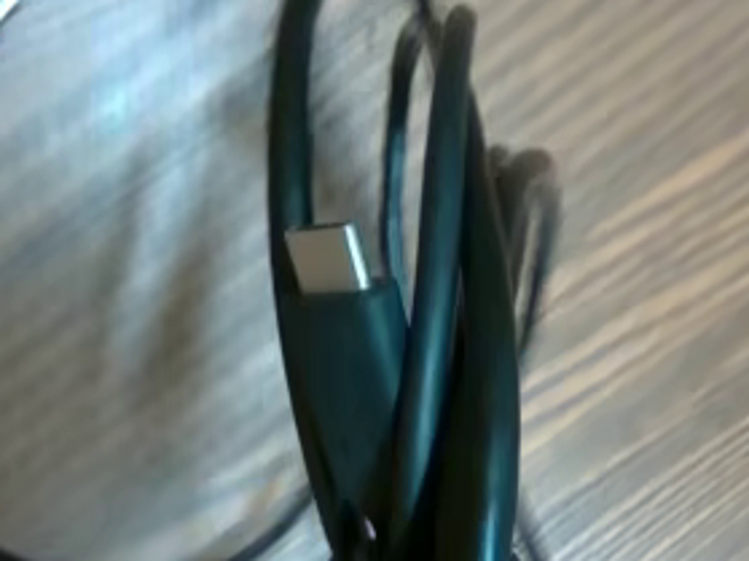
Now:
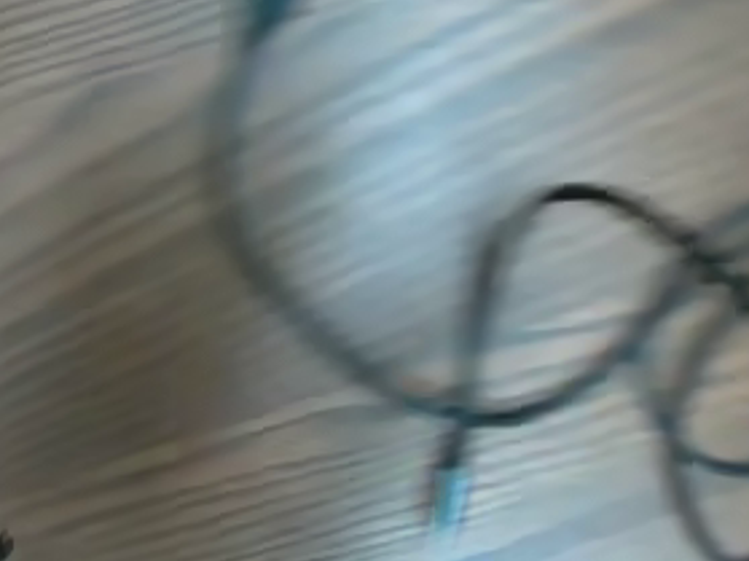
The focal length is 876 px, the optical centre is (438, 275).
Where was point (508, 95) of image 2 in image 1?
[111, 211]
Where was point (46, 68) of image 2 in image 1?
out of view
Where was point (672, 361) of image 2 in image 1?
hidden
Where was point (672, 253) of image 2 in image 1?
hidden
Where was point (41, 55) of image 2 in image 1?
out of view
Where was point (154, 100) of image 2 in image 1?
out of view
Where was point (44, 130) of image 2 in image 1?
out of view
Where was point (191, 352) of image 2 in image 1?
out of view
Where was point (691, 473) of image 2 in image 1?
out of view
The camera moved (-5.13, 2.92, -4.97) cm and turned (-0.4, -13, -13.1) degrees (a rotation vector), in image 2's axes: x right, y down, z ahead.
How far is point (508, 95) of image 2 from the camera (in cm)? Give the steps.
Match in image 1: (111, 211)
Lens distortion: small
With the camera's turn undone = (111, 211) rotated by (0.4, 13, 13.1) degrees = (343, 162)
Disparity in x = 343 - 508 = -165 px
Pixels from centre = 343 - 438 = -95 px
Depth = (focal length × move right - pixels from centre × move ahead) / disparity = (876 × (-5.13) - (-95) × (-4.97)) / (-165) = (-4493.88 - 472.15) / (-165) = -4966.03 / (-165) = 30.1 cm
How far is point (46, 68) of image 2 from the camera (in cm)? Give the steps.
Match in image 1: out of view, so can't triangulate
Depth ≈ 27.7 cm
